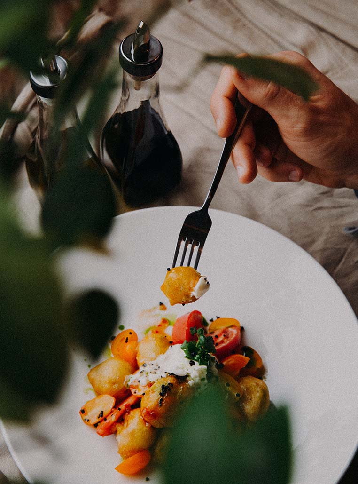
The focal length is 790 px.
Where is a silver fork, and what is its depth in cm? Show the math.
Position in the image: (202, 216)
Edges: (182, 264), (246, 100)
Span in the image = √((246 − 182)² + (264 − 100)²) = 176 px
Real span ≈ 13.6 cm
Distance from the camera = focal length × real span ÷ span in the image = 790 × 13.6 ÷ 176 = 61.0 cm
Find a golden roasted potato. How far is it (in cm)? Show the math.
Position in the image: (164, 401)
Edges: (148, 421), (180, 381)
Span in the image = √((180 − 148)² + (421 − 381)²) = 51 px
Real span ≈ 3.7 cm
Distance from the camera = focal length × real span ÷ span in the image = 790 × 3.7 ÷ 51 = 57.3 cm
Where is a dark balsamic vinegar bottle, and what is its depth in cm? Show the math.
Position in the image: (141, 128)
Edges: (138, 24), (142, 204)
Span in the image = √((142 − 138)² + (204 − 24)²) = 180 px
Real span ≈ 14.9 cm
Distance from the camera = focal length × real span ÷ span in the image = 790 × 14.9 ÷ 180 = 65.4 cm
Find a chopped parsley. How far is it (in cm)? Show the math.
Position in the image: (200, 349)
Edges: (190, 328), (211, 375)
Span in the image = √((211 − 190)² + (375 − 328)²) = 51 px
Real span ≈ 3.9 cm
Distance from the camera = focal length × real span ÷ span in the image = 790 × 3.9 ÷ 51 = 60.4 cm
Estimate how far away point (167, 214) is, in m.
0.663
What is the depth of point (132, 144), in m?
0.644
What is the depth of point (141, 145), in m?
0.646
